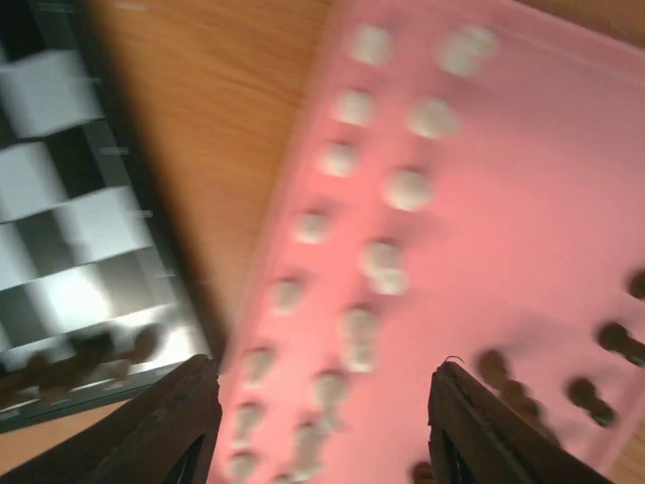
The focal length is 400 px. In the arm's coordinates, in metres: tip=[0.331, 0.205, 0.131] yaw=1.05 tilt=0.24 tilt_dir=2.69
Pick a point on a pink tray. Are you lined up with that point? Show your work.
Pink tray: at (525, 246)
Where the gripper would land: (332, 260)
Error right in the picture ≈ 0.101 m
Error up in the picture ≈ 0.008 m
Picture right, in the arm's axes = (cos(yaw), sin(yaw)) = (cos(1.05), sin(1.05)) = (0.498, 0.867)
Picture up, in the arm's axes = (-sin(yaw), cos(yaw)) = (-0.867, 0.498)
Move = error right × picture right + error up × picture up = 0.101 × (0.498, 0.867) + 0.008 × (-0.867, 0.498) = (0.043, 0.092) m
Target = tip + move = (0.331, 0.205) + (0.043, 0.092) = (0.374, 0.297) m
Length of the move = √(0.043² + 0.092²) = 0.102 m
Lined up (within 0.02 m)? 0.102 ≥ 0.02, so no
